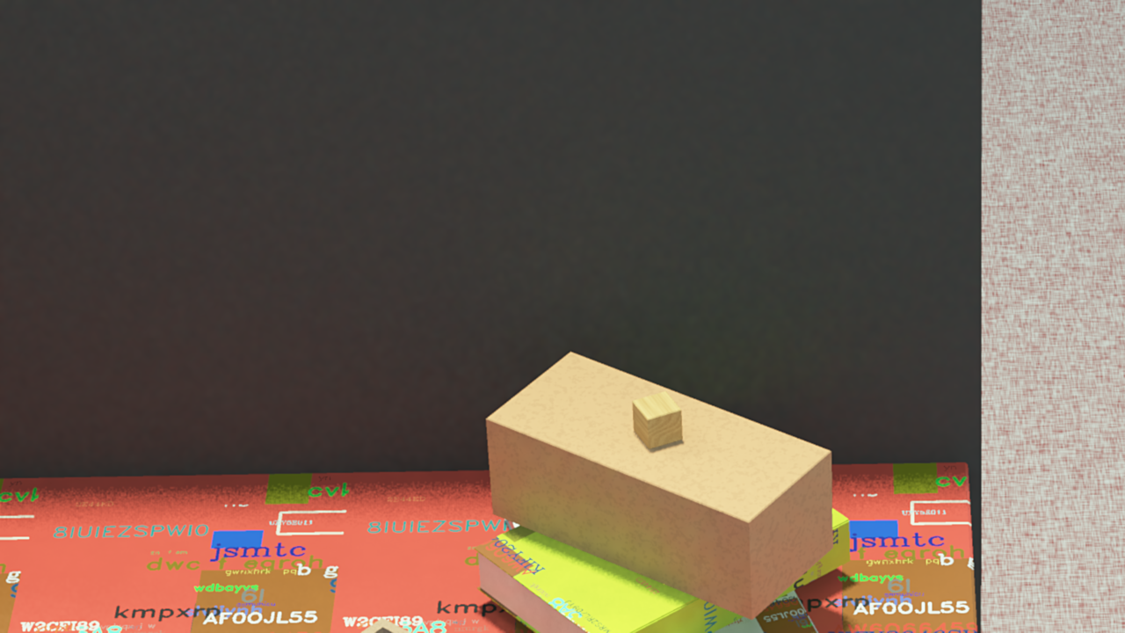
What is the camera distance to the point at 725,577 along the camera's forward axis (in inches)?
125.20

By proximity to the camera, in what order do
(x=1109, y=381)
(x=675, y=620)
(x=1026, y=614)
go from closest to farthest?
(x=675, y=620)
(x=1026, y=614)
(x=1109, y=381)

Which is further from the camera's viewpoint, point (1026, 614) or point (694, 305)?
point (1026, 614)

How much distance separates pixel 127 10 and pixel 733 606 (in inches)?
22.81

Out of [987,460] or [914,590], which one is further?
[987,460]

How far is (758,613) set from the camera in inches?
125.57

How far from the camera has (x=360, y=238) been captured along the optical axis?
3322mm

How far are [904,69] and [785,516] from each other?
0.319 m

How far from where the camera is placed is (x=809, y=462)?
319.1 cm

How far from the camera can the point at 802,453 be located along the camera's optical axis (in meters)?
3.201

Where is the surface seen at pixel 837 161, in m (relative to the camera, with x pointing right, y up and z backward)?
(0.190, 0.108, -3.271)

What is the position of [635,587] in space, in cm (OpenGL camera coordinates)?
(5.0, -18.5, -322.2)

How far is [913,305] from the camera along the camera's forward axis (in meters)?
3.336

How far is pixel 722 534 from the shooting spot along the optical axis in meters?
3.161

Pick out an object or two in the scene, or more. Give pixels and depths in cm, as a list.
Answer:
- cube (657,419): 320.3 cm

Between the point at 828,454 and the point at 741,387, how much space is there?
0.630 feet

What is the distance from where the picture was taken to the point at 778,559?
3188 mm

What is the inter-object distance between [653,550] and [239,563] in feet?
1.058
